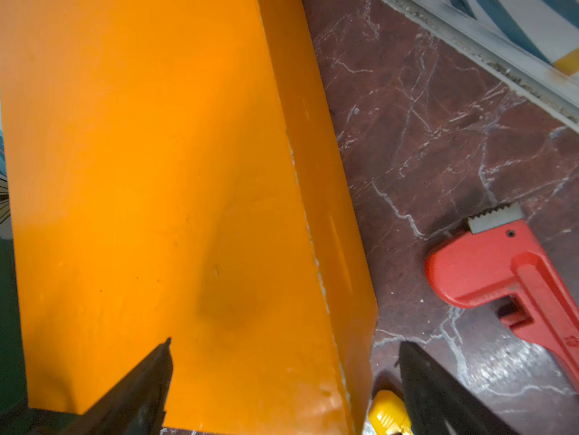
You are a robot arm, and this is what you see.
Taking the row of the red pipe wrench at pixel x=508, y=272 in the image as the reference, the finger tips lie below it.
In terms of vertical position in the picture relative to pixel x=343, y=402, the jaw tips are further up.
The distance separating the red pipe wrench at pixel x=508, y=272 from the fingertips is 0.136 m.
